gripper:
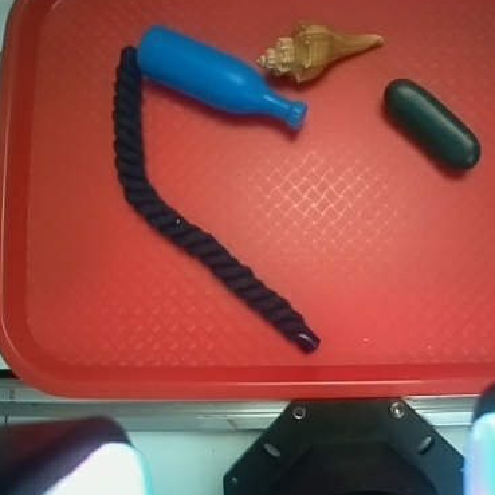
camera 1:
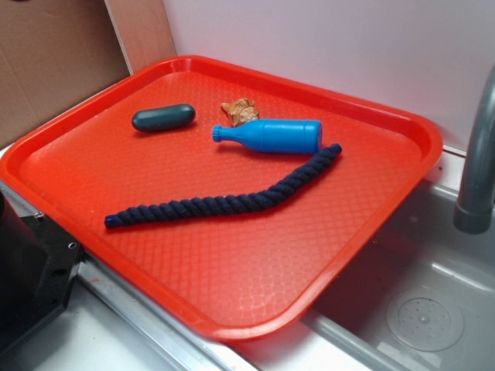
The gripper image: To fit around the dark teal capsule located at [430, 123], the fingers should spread 3cm.
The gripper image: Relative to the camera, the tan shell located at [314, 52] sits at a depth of 26cm.
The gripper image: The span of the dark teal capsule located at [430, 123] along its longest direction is 7cm.
